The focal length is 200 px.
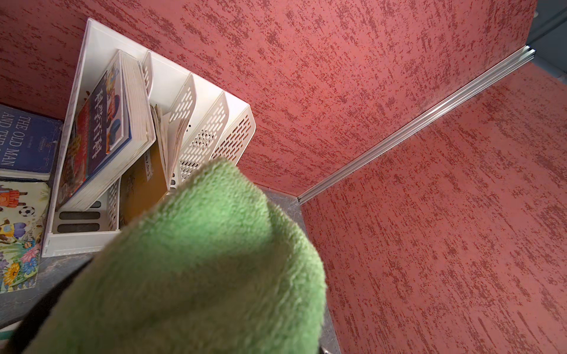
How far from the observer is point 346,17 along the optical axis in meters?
0.424

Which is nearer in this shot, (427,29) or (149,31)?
(149,31)

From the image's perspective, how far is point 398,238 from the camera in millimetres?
754

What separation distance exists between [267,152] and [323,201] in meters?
0.439

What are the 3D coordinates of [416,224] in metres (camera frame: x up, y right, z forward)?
(-0.167, 0.494, 0.725)

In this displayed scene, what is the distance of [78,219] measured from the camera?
390mm

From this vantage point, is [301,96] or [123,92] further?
[301,96]

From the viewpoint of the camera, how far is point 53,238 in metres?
0.302

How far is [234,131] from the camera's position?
57.3 centimetres

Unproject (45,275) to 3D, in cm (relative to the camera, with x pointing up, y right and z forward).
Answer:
(-15.5, -39.3, 32.9)

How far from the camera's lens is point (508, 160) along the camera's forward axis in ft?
1.986

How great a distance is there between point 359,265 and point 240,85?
77.7 cm

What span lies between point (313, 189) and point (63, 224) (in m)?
0.885

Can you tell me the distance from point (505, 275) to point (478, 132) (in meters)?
0.413

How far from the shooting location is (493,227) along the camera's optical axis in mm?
595

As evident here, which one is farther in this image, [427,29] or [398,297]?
[398,297]

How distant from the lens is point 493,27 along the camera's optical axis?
1.738ft
